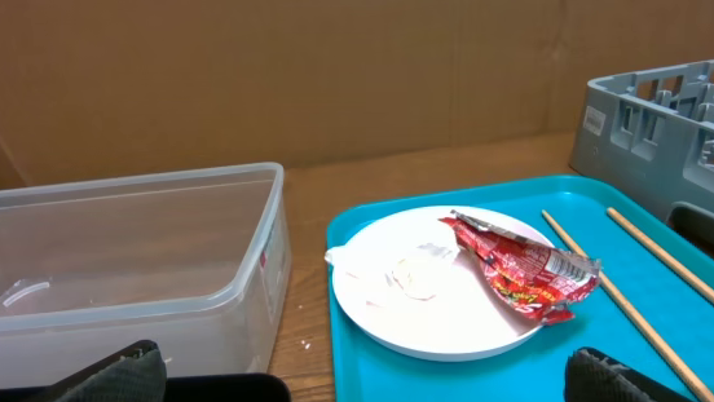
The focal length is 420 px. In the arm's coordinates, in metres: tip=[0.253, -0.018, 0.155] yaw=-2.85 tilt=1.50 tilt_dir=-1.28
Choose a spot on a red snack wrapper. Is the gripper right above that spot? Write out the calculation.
Red snack wrapper: at (542, 278)
Spot straight below the gripper: below the picture
Error right in the picture: about 0.118 m
Error up in the picture: about 0.178 m
Picture right, in the arm's axes = (cos(yaw), sin(yaw)) = (cos(-2.85), sin(-2.85)) = (-0.958, -0.287)
Picture up, in the arm's axes = (-sin(yaw), cos(yaw)) = (0.287, -0.958)
Move = error right * picture right + error up * picture up = 0.118 * (-0.958, -0.287) + 0.178 * (0.287, -0.958) = (-0.062, -0.204) m
New position = tip + move = (0.253, -0.018) + (-0.062, -0.204) = (0.191, -0.222) m
Length of the move = sqrt((-0.062)^2 + (-0.204)^2) = 0.213 m
Lined up (within 0.02 m)? 0.213 >= 0.02, so no
